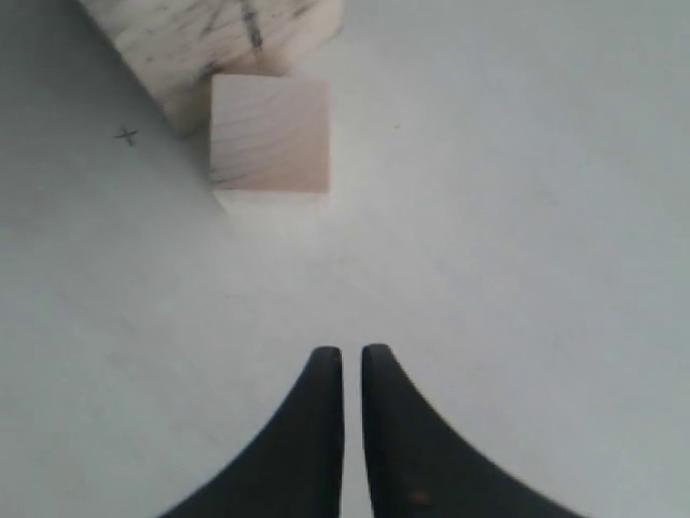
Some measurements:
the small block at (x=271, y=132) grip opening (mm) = 38
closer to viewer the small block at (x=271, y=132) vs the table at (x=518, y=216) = small block
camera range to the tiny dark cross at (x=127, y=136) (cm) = 20.8
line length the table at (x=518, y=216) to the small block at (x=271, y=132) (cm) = 10.6
